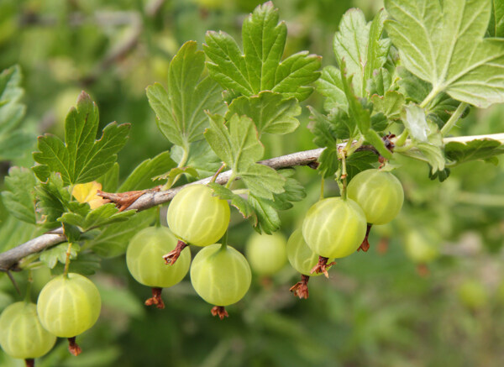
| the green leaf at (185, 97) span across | 2.1 cm. |
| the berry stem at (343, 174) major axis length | 1.2 cm. |
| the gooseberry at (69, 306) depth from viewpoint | 18.8 cm. |
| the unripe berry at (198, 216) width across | 1.5 cm. |
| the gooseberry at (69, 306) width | 1.6 cm. |
